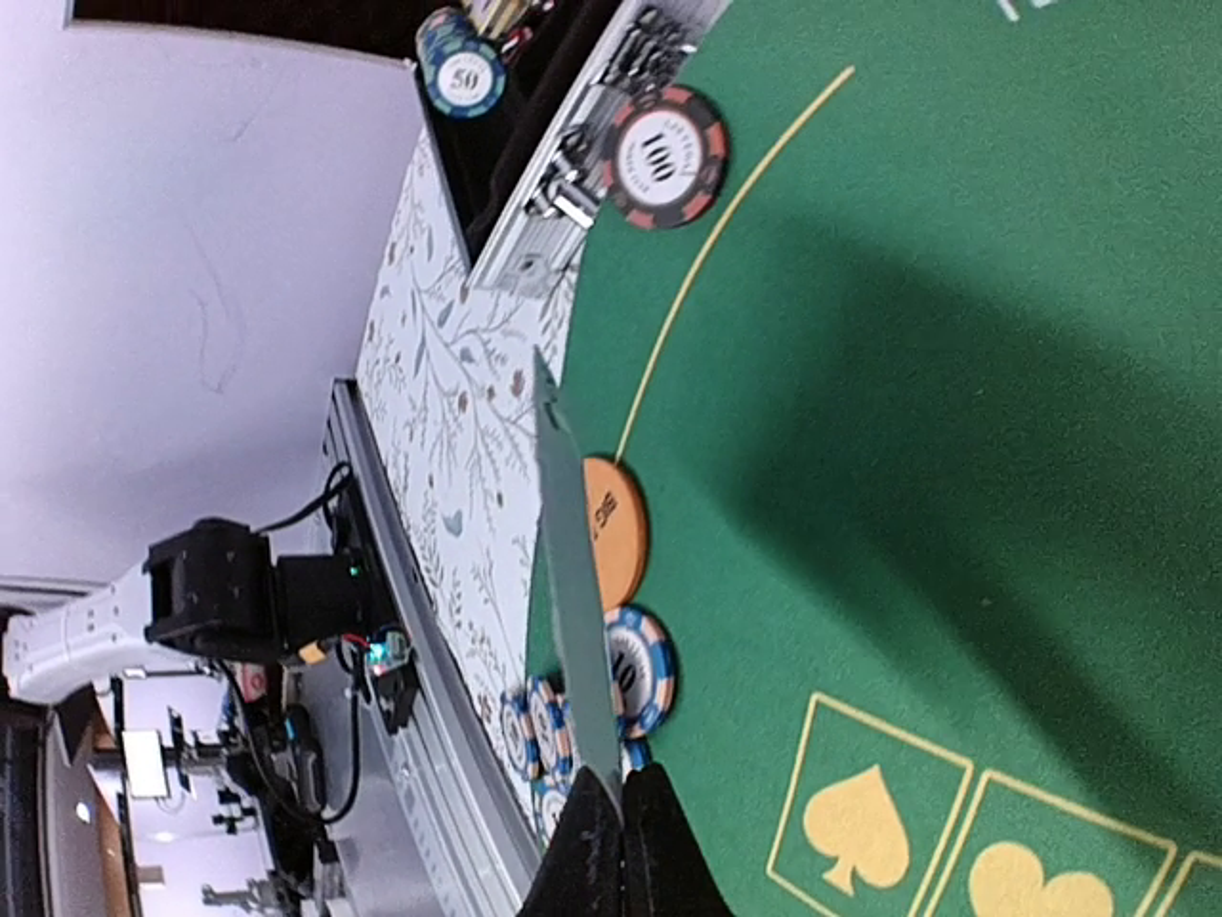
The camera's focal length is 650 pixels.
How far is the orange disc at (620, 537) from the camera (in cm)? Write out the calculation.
Actual size ≈ 4.2 cm
Opposite edges: (610, 462), (629, 600)
Size in pixels = √((629 − 610)² + (600 − 462)²) = 139 px
Depth = focal length × actual size ÷ size in pixels = 650 × 4.2 ÷ 139 = 19.6 cm
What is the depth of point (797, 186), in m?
0.142
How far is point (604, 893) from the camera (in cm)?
6.1
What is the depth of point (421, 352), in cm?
36.1
